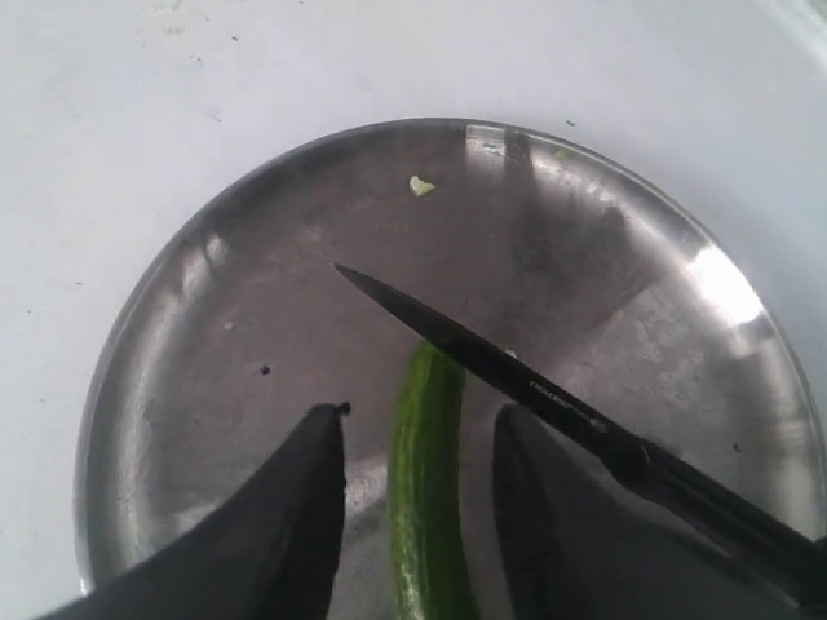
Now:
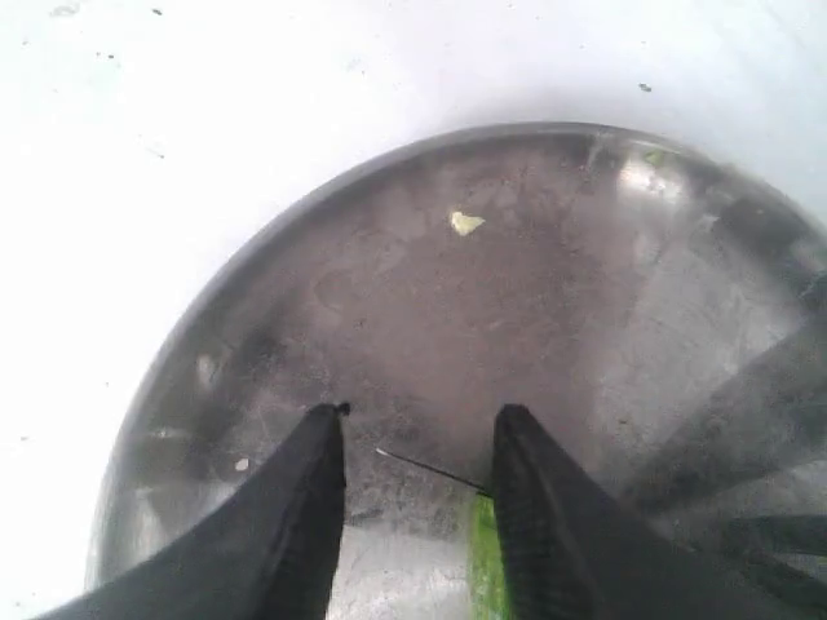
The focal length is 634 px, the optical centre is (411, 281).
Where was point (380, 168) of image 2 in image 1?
[361, 138]
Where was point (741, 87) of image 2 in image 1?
[642, 130]
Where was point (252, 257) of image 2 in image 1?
[257, 184]
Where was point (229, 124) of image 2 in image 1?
[257, 109]
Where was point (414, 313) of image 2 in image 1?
[373, 243]
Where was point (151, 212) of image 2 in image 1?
[190, 157]
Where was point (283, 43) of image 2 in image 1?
[305, 65]
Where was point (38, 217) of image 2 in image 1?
[107, 150]
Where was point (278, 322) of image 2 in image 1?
[269, 231]
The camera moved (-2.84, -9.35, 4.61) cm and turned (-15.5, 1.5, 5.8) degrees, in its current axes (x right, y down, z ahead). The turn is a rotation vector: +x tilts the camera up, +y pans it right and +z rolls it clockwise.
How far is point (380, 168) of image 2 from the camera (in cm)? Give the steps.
Match in image 1: (361, 138)
Lens distortion: small
Without the rotation = (361, 138) rotated by (15.5, -1.5, -5.8) degrees = (313, -52)
Shift in y = -52 - 168 = -220 px
Pixels from centre = -52 - 281 = -333 px
Depth = (focal length * move down - pixels from centre * move ahead) / shift = (634 * (-9.35) - (-333) * 4.61) / (-220) = (-5927.9 - (-1535.13)) / (-220) = -4392.77 / (-220) = 20.0 cm
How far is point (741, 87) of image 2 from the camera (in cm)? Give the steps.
Match in image 1: (642, 130)
Lens distortion: small
Without the rotation = (642, 130) rotated by (15.5, -1.5, -5.8) degrees = (621, -92)
Shift in y = -92 - 87 = -179 px
Pixels from centre = -92 - 281 = -373 px
Depth = (focal length * move down - pixels from centre * move ahead) / shift = (634 * (-9.35) - (-373) * 4.61) / (-179) = (-5927.9 - (-1719.53)) / (-179) = -4208.37 / (-179) = 23.5 cm
